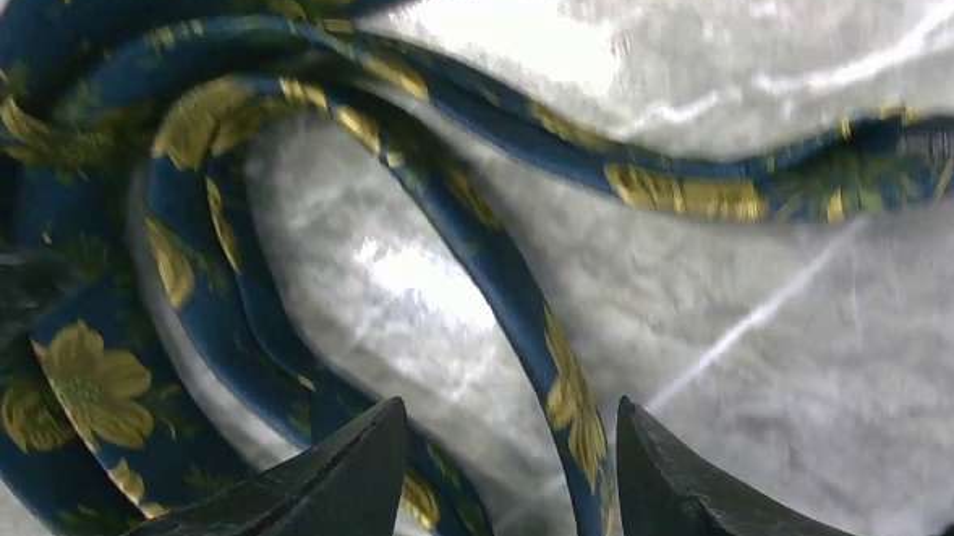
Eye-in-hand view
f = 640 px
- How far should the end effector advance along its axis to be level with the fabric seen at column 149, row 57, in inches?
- 2.3 inches
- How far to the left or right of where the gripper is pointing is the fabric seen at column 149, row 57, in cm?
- 8.2 centimetres left
